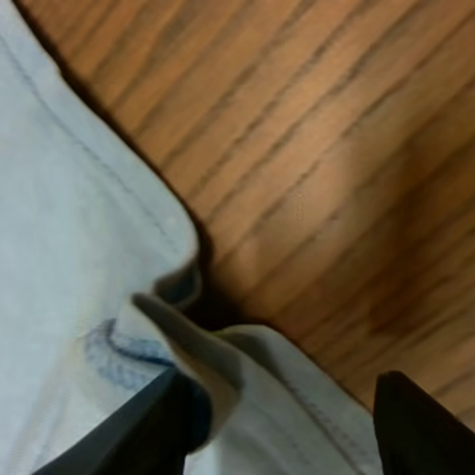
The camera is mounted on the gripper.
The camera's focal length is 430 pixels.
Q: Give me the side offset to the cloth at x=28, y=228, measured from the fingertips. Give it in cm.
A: left by 7.8 cm
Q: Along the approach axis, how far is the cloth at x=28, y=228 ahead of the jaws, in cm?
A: 4.8 cm
